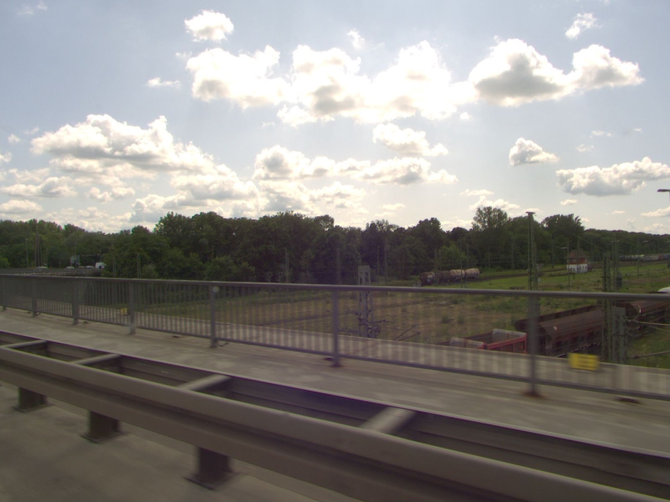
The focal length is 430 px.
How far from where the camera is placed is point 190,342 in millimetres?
7282

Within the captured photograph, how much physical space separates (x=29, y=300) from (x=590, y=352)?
44647 mm

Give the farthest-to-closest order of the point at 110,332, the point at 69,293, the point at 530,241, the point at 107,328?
the point at 530,241, the point at 69,293, the point at 107,328, the point at 110,332

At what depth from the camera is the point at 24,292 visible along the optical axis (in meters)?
11.6

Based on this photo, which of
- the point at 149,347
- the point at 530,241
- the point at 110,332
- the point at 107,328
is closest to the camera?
the point at 149,347

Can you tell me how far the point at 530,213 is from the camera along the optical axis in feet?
175

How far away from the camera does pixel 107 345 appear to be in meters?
7.10

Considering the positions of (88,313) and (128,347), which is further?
(88,313)

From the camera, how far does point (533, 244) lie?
53071 mm

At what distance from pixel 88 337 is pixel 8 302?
21.6ft

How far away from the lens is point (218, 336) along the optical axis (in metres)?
6.91

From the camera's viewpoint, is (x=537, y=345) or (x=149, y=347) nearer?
(x=149, y=347)

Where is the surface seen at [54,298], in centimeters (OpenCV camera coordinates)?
(-660, 109, 1043)

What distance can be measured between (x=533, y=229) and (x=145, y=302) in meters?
53.7

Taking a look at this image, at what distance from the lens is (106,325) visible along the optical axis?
925 centimetres

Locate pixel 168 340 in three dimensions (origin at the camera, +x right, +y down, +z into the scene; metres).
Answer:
(-2.86, 1.48, 7.55)

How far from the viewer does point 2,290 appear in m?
12.8

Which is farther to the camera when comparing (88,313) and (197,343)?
(88,313)

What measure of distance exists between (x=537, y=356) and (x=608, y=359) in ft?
16.3

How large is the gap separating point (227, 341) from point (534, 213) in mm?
54365

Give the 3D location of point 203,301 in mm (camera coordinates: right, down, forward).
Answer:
(-2139, 797, 7127)

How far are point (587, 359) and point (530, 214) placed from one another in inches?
791

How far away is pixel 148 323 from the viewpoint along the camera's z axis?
374 inches
